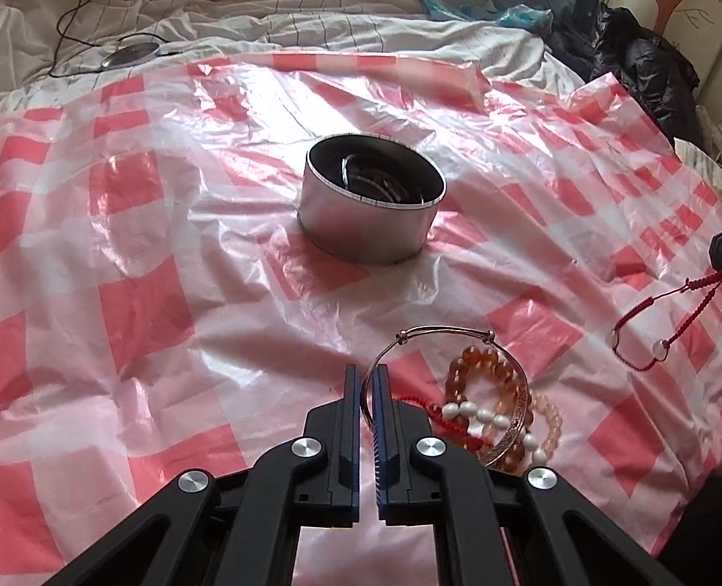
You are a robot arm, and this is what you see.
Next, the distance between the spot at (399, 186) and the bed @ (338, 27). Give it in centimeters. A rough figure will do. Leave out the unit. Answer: 53
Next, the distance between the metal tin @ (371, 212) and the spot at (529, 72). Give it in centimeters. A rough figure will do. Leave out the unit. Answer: 83
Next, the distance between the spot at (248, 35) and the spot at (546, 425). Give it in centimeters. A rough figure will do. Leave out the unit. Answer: 72
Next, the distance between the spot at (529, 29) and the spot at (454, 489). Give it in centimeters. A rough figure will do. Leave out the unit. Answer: 125
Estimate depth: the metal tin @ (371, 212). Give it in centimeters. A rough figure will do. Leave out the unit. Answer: 21
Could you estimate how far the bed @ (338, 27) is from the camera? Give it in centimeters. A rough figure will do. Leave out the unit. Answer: 57
